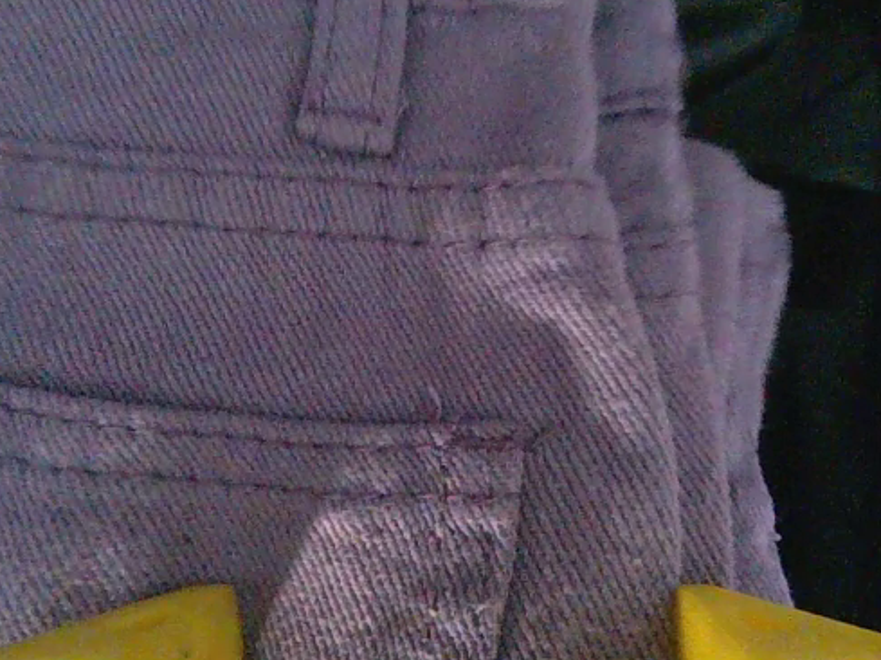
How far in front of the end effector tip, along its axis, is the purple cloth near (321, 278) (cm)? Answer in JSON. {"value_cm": 2.3}
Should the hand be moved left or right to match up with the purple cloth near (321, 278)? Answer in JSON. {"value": "left"}
